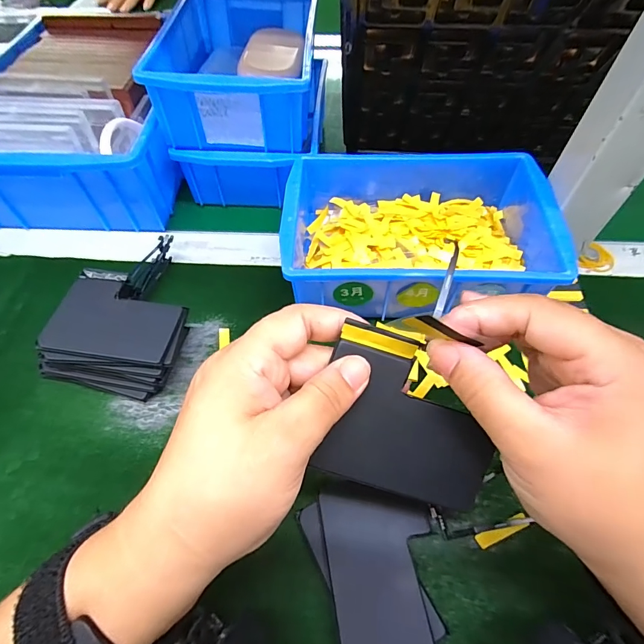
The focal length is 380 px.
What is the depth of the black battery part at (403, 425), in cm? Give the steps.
Endpoints: (328, 432), (481, 483)
Real span ~ 7.5 cm
Span in pixels = sqrt((481 - 328)**2 + (483 - 432)**2) = 161 px
Distance from the camera = focal length * real span / span in pixels = 380 * 7.5 / 161 = 17.7 cm
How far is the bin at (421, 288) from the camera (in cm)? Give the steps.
Endpoints: (279, 239), (573, 241)
Real span ~ 23.5 cm
Span in pixels = sqrt((573 - 279)**2 + (241 - 239)**2) = 294 px
Distance from the camera = focal length * real span / span in pixels = 380 * 23.5 / 294 = 30.4 cm
